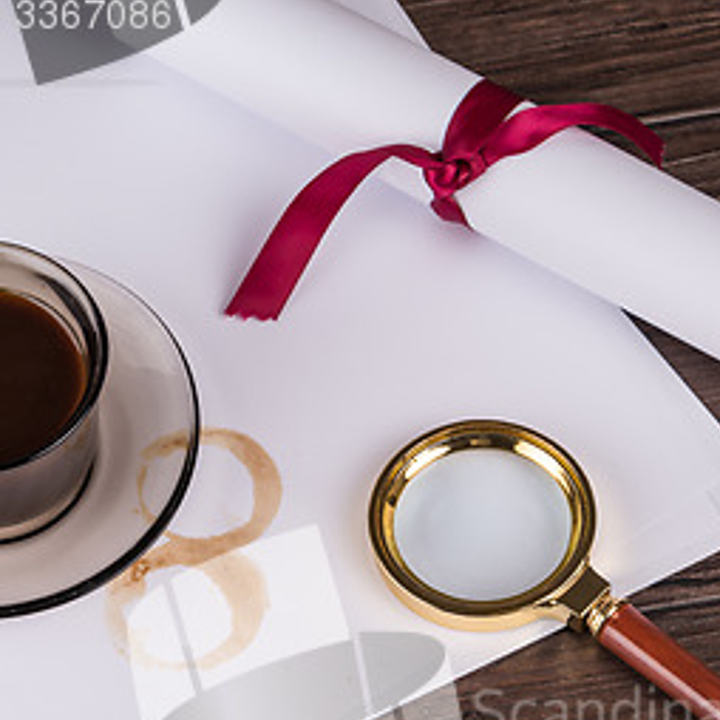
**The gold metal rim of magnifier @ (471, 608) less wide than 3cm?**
no

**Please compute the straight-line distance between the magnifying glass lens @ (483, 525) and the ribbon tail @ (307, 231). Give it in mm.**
127mm

